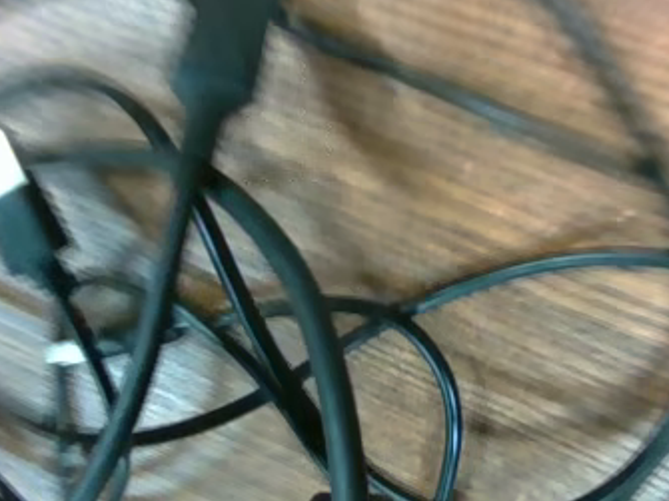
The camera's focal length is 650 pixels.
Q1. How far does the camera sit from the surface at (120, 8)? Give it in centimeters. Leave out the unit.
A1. 13.1

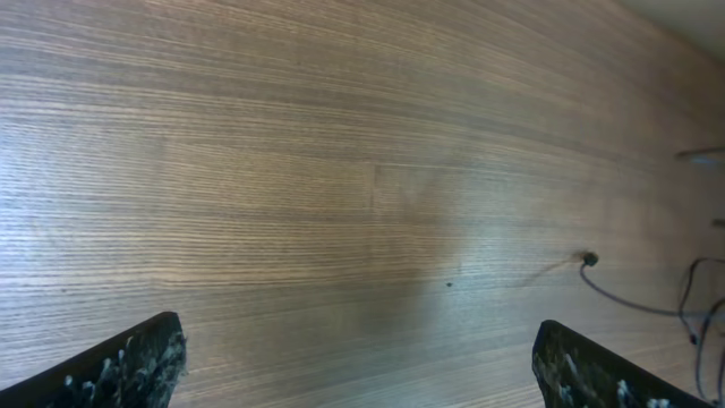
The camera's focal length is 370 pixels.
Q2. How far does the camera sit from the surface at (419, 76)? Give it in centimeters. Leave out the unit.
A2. 35.1

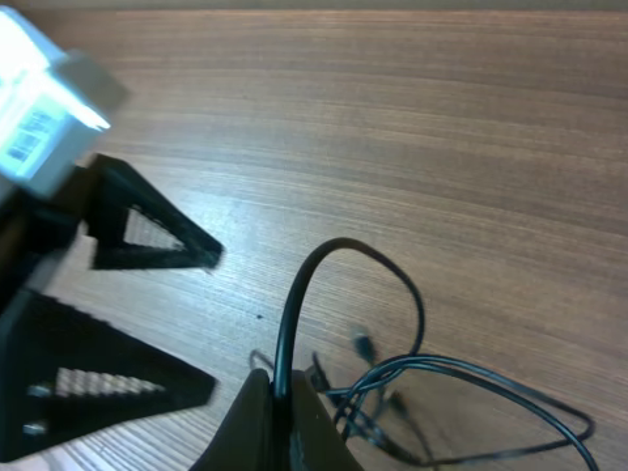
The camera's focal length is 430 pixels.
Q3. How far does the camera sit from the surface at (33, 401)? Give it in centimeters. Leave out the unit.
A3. 13.9

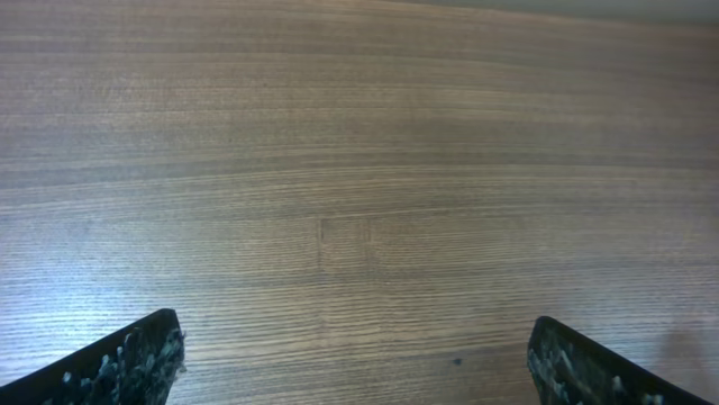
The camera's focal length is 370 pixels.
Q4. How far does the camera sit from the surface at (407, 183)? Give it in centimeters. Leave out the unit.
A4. 31.0

